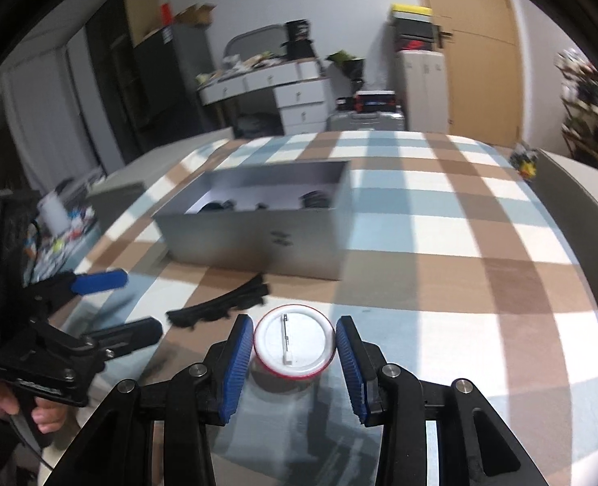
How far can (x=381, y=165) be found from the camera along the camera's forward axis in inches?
14.35

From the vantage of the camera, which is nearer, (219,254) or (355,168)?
(219,254)

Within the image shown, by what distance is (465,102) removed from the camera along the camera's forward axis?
4.938 feet

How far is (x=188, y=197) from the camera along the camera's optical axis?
0.873 ft

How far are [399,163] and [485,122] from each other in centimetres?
208.5

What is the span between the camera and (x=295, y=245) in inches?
7.35

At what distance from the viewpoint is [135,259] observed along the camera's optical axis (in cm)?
28.4

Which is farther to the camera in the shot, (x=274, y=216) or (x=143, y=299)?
(x=143, y=299)

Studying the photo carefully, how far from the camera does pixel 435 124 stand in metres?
1.332

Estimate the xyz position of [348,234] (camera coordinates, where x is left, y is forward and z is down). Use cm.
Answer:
(-4.4, 22.0, -0.8)

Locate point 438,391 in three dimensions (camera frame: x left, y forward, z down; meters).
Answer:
(-0.048, 0.064, 0.050)

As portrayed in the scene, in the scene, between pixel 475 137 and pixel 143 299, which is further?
pixel 475 137

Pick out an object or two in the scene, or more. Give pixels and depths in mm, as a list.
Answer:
- checked cloth [431, 235]: 217 mm

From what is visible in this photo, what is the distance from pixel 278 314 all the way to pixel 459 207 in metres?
0.242

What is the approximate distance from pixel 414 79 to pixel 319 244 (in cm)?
160.0

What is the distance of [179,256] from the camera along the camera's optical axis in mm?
243

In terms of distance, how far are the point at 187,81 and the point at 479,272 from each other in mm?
2189

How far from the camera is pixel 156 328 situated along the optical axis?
5.03 inches
